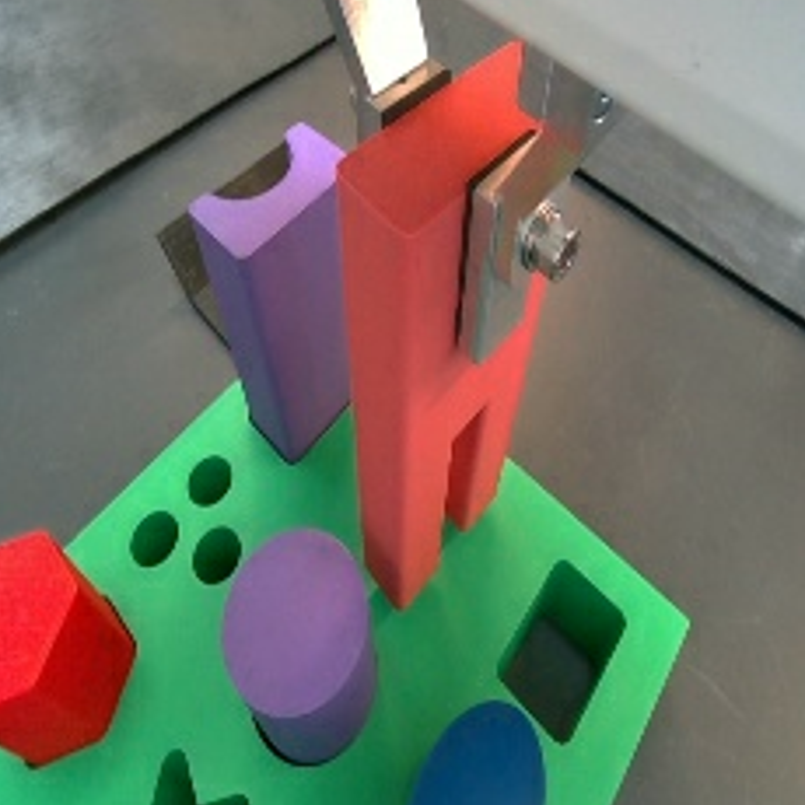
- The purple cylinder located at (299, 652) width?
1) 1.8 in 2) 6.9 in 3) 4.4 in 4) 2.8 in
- 1)
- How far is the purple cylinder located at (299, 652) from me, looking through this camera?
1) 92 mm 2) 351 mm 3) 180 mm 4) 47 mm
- 3)
